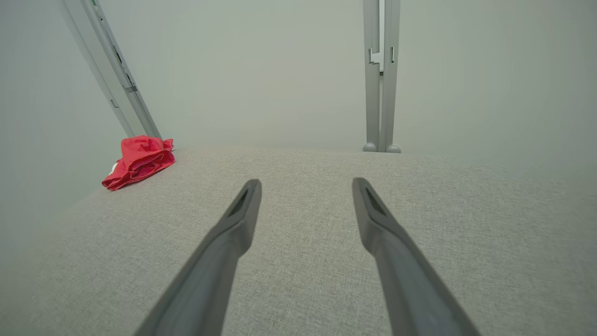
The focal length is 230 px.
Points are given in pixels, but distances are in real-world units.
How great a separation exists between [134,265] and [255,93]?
634 mm

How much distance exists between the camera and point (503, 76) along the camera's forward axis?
19.25 inches

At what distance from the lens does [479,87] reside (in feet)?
1.701

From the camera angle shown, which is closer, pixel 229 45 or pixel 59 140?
pixel 229 45

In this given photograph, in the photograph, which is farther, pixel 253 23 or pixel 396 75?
pixel 253 23

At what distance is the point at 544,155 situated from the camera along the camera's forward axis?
52.8cm

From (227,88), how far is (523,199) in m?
0.820

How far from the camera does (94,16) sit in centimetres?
85.1

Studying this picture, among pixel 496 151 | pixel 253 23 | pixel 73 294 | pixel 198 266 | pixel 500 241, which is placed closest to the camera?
pixel 198 266

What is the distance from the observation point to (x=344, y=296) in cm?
19.0

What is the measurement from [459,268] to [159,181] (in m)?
0.467

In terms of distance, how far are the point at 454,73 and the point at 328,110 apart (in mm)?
330

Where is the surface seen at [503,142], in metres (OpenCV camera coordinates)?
(0.509, -0.060, 0.552)

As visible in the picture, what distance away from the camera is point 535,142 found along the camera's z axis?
523mm

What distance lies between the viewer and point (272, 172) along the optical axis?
385 mm

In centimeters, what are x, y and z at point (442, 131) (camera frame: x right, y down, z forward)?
(38.1, -9.3, 60.0)

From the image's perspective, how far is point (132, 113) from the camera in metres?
1.015

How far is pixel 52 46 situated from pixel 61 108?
21.4 centimetres

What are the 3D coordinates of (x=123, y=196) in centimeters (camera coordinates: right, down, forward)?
(-31.8, 5.4, 41.0)

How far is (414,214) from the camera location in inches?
9.90

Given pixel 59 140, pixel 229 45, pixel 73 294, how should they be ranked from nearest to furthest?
1. pixel 73 294
2. pixel 229 45
3. pixel 59 140

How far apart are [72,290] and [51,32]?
0.991m

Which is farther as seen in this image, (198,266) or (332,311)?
(332,311)
